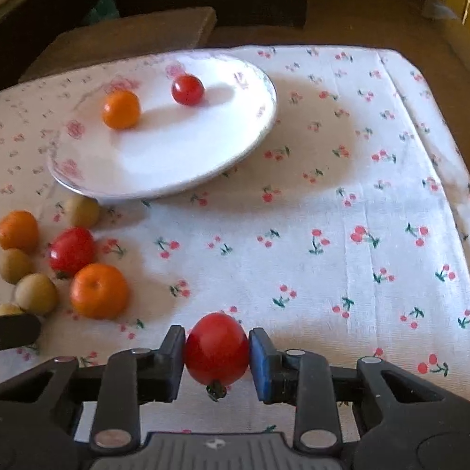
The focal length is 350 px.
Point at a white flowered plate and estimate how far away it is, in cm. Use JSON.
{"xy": [179, 147], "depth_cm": 26.8}
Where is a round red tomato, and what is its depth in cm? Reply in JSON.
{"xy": [187, 87], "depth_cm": 27.8}
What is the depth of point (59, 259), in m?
0.209
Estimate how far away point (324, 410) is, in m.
0.067
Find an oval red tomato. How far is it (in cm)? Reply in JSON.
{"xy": [215, 354], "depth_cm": 12.8}
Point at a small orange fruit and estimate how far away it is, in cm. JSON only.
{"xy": [100, 291], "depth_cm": 19.2}
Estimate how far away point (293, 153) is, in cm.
25.1
